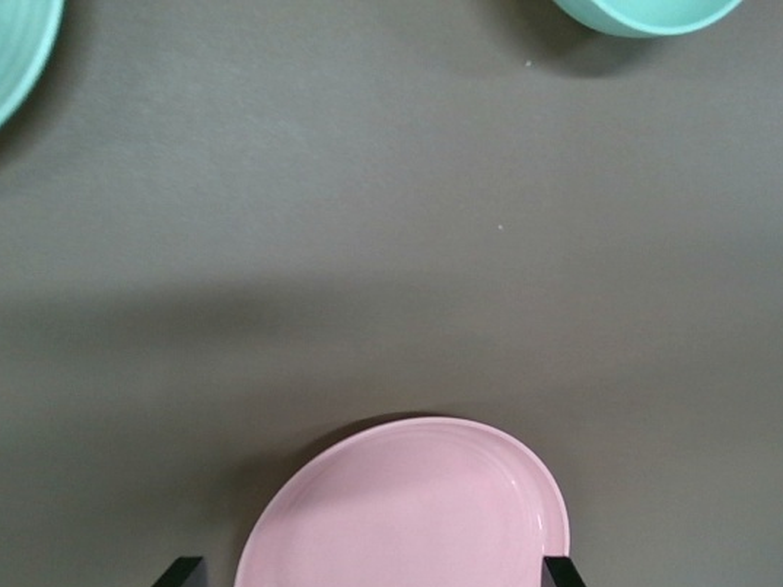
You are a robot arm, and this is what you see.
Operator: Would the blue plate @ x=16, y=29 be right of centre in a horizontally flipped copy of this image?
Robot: yes
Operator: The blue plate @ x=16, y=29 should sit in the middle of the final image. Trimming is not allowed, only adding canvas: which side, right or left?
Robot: left
